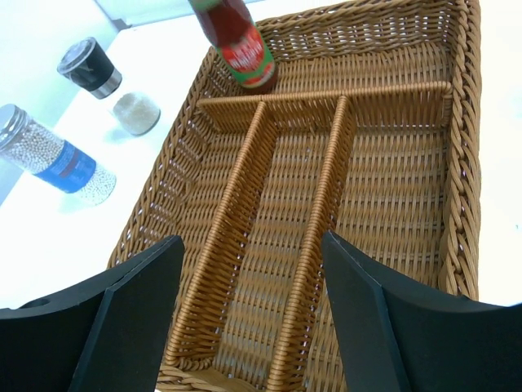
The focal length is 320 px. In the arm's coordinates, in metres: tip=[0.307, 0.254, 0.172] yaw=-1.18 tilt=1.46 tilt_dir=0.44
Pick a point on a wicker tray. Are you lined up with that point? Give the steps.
Wicker tray: at (360, 147)
Where the gripper would land if it went straight down: (326, 309)
Offset right in the picture ≈ 0.053 m
Offset up in the picture ≈ 0.149 m
Picture right, in the arm's axes = (cos(yaw), sin(yaw)) = (cos(-1.18), sin(-1.18)) = (0.381, -0.925)
Picture up, in the arm's axes = (-sin(yaw), cos(yaw)) = (0.925, 0.381)
Move = offset right × picture right + offset up × picture up = 0.053 × (0.381, -0.925) + 0.149 × (0.925, 0.381) = (0.158, 0.008) m
Goal = tip + move = (0.307, 0.254) + (0.158, 0.008) = (0.465, 0.262) m
Length of the move = √(0.158² + 0.008²) = 0.158 m
Lined up (within 0.02 m)? 0.158 ≥ 0.02, so no
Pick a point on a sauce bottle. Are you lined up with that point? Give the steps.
Sauce bottle: at (225, 20)
Where the gripper would land if it went straight down: (326, 309)
Offset right in the picture ≈ -0.040 m
Offset up in the picture ≈ 0.254 m
Picture right, in the arm's axes = (cos(yaw), sin(yaw)) = (cos(-1.18), sin(-1.18)) = (0.381, -0.925)
Picture up, in the arm's axes = (-sin(yaw), cos(yaw)) = (0.925, 0.381)
Move = offset right × picture right + offset up × picture up = -0.040 × (0.381, -0.925) + 0.254 × (0.925, 0.381) = (0.220, 0.134) m
Goal = tip + move = (0.307, 0.254) + (0.220, 0.134) = (0.527, 0.388) m
Length of the move = √(0.220² + 0.134²) = 0.258 m
Lined up (within 0.02 m)? 0.258 ≥ 0.02, so no
